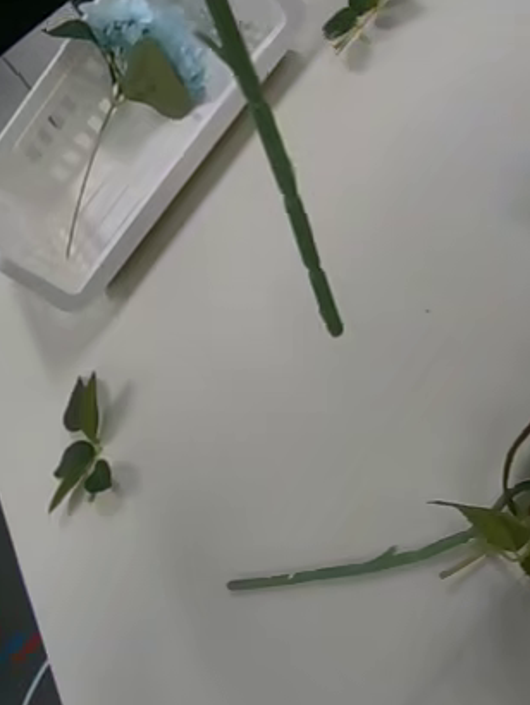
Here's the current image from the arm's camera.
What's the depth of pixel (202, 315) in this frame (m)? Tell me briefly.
Pixel (202, 315) lies at roughly 0.563m from the camera.
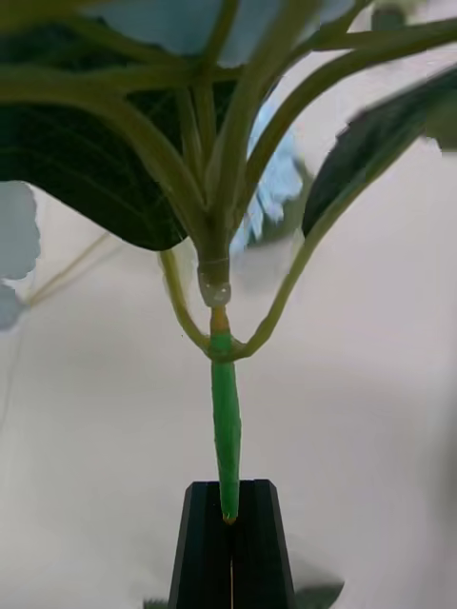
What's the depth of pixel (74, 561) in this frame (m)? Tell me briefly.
Pixel (74, 561) lies at roughly 0.324m from the camera.
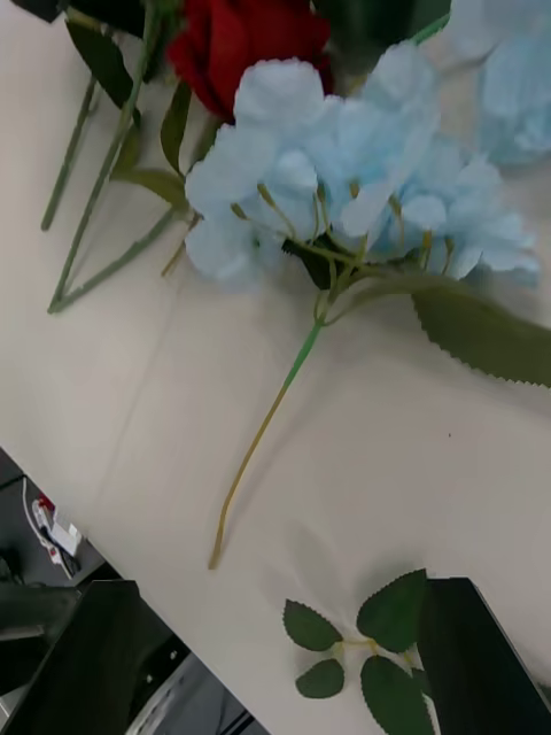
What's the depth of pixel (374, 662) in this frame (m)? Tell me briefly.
Pixel (374, 662) lies at roughly 0.264m from the camera.
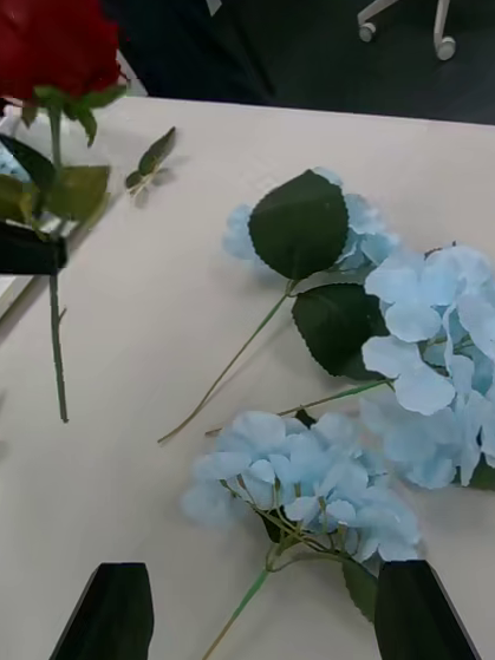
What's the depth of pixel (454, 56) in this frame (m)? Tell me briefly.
Pixel (454, 56) lies at roughly 1.607m from the camera.
